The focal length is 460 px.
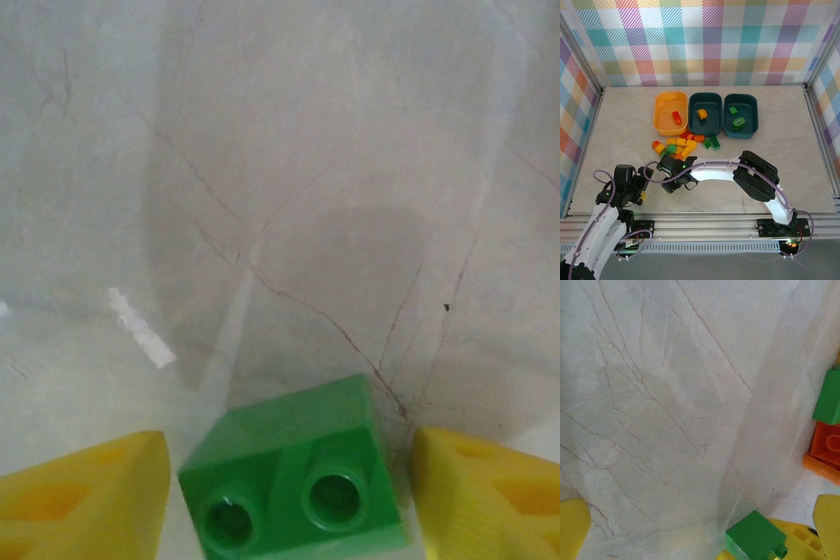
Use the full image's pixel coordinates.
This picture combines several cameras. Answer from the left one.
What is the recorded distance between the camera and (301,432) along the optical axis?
0.076m

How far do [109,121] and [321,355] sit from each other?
0.068 meters

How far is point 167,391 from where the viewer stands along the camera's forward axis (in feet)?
0.330

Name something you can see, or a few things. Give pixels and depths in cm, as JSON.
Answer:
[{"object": "green lego", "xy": [291, 477], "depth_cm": 7.2}]

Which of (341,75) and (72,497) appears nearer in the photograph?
(72,497)

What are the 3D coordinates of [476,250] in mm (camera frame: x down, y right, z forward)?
(-6, 39, 90)

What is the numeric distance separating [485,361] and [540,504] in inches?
1.10

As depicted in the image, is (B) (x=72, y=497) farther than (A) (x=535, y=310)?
No

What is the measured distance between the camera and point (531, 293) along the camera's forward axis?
0.293ft

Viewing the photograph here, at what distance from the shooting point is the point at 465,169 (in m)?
0.090

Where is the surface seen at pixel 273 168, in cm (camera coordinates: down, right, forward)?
(-2.3, -0.1, 9.5)

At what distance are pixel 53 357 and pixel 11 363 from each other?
0.036 feet

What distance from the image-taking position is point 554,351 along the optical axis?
0.292 ft

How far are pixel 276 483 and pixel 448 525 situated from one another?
0.103 feet

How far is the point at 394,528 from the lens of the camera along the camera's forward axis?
0.228ft

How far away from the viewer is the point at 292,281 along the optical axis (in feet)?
0.314

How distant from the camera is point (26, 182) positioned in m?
0.103
